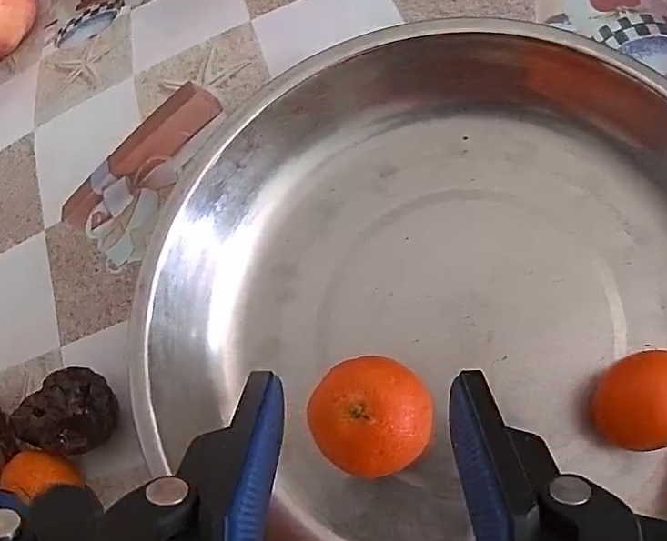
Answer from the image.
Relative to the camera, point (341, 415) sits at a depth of 6.3 inches.
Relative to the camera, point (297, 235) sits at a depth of 8.4 inches.
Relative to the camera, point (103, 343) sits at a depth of 8.7 inches.
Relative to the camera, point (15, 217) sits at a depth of 9.9 inches.
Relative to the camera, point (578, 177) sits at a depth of 7.7 inches.
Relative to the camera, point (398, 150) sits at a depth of 8.5 inches.
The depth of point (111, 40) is 10.8 inches.
